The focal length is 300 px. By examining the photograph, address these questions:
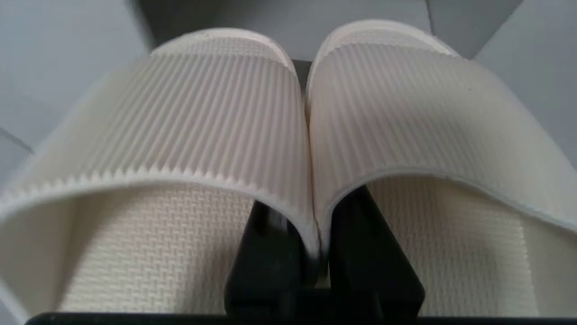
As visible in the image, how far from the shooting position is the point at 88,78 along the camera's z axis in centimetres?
27.6

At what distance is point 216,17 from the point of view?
36.2 centimetres

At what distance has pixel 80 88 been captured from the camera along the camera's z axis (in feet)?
0.95

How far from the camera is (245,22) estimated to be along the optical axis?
35.9cm
